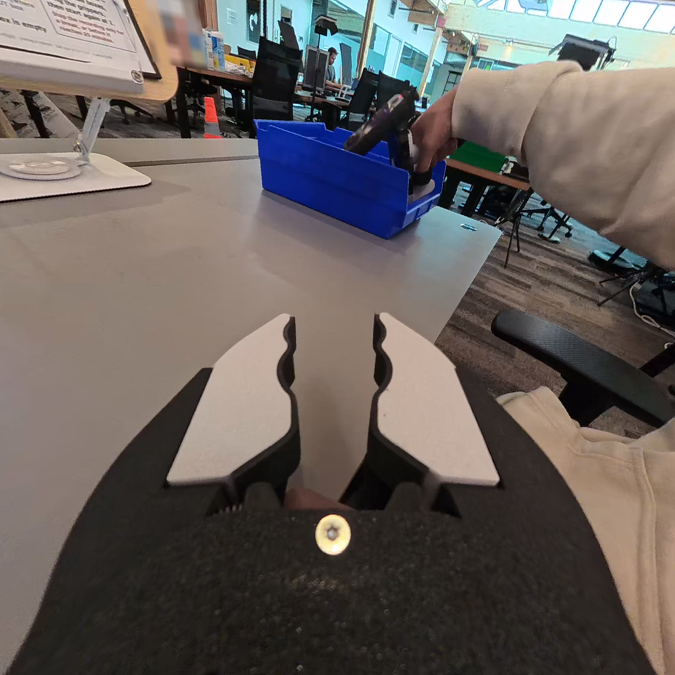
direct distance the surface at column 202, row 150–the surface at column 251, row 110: 2530 millimeters
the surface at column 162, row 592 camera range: 43 millimeters
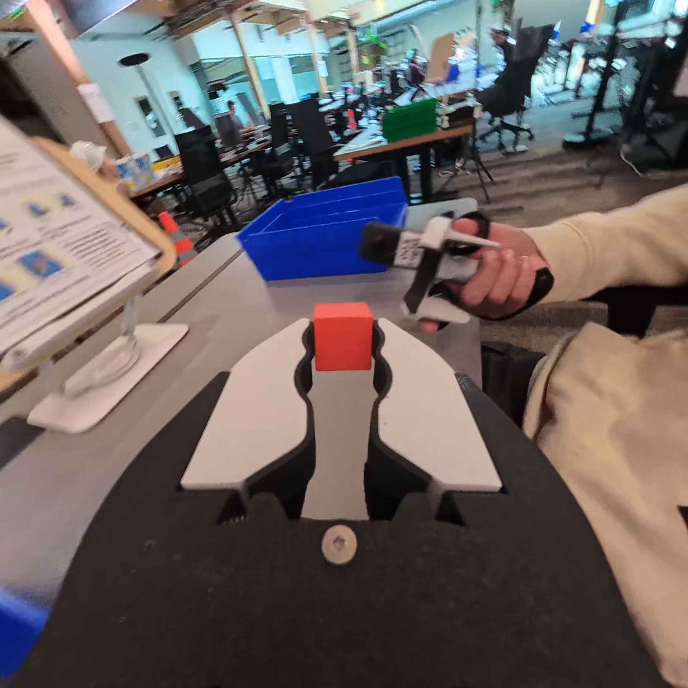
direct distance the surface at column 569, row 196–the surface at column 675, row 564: 2733 millimeters
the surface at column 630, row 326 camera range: 449 millimeters
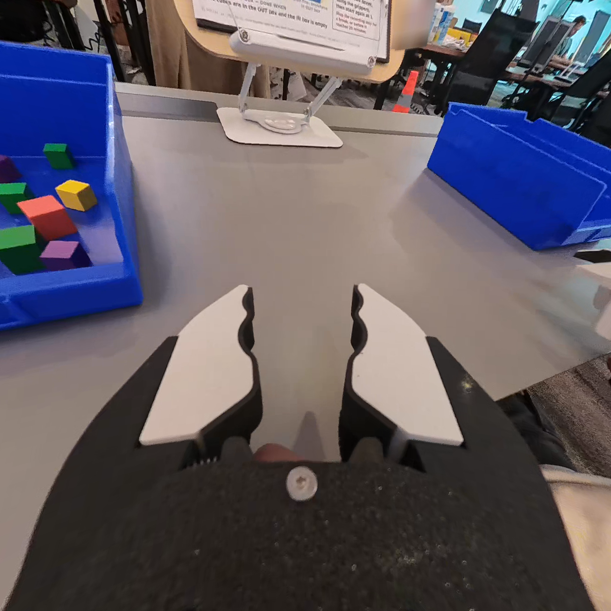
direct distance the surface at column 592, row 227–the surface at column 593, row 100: 4164 millimeters
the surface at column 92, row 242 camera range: 241 millimeters
